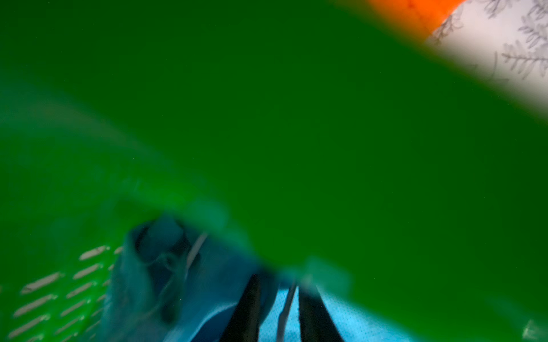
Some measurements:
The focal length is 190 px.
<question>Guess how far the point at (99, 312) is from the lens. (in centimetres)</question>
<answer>8 centimetres</answer>
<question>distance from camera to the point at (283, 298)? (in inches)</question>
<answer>4 inches</answer>
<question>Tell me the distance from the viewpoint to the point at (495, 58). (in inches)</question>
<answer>4 inches</answer>
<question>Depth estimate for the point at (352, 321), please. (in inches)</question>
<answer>4 inches</answer>
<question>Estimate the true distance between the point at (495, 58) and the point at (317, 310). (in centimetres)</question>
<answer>13 centimetres</answer>
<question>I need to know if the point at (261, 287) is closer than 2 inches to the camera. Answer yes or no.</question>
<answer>no</answer>
